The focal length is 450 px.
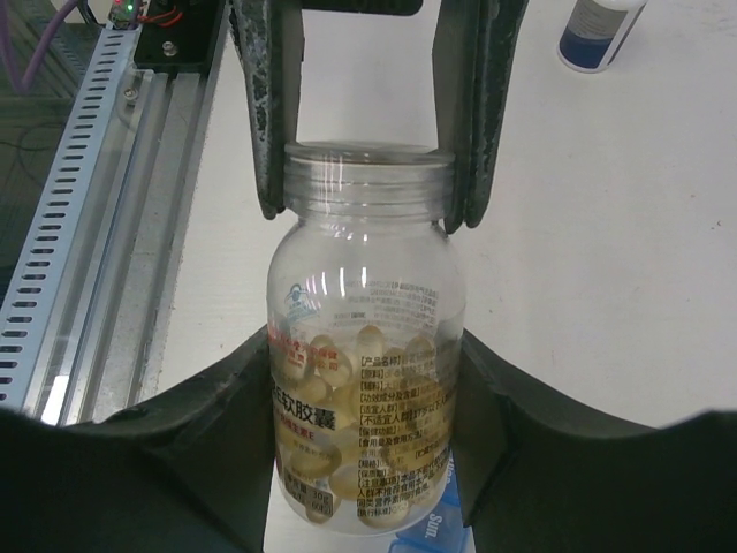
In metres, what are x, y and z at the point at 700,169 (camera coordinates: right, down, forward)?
(0.268, -0.089, 0.359)

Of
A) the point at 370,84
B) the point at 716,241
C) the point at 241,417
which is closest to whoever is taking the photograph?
the point at 241,417

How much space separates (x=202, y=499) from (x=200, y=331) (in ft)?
0.84

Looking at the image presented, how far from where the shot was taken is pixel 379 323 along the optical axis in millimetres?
98

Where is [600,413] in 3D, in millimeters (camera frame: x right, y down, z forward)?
(40, 23, 78)

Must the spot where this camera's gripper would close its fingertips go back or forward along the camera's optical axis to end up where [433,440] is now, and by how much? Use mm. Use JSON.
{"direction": "back", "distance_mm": 38}

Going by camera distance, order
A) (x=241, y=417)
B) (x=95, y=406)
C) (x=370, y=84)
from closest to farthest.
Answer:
(x=241, y=417)
(x=95, y=406)
(x=370, y=84)

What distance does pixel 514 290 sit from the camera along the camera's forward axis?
0.32m

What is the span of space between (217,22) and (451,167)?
427mm

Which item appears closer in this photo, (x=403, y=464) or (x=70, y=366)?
(x=403, y=464)

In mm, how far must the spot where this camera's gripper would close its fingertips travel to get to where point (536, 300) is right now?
207

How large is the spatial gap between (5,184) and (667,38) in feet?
3.27

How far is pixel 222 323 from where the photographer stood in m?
0.31

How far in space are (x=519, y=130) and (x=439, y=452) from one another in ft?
1.08

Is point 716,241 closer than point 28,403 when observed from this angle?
No

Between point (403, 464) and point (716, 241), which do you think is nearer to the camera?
point (403, 464)

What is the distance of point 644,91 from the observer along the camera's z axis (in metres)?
0.39

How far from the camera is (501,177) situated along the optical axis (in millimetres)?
358

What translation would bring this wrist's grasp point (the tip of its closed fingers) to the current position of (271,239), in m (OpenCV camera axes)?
(-0.073, -0.048, 0.189)

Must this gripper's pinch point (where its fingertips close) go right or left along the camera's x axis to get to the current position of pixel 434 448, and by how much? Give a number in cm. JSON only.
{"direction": "right", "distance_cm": 1.8}

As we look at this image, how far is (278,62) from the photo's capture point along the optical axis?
3.67 inches

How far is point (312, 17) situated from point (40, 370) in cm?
38.1

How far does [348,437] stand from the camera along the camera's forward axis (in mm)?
104

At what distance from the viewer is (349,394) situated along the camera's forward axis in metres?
0.10

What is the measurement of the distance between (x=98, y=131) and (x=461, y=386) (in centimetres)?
40.5

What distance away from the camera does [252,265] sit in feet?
1.08

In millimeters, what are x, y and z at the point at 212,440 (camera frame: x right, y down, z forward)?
(-27, 28, 77)
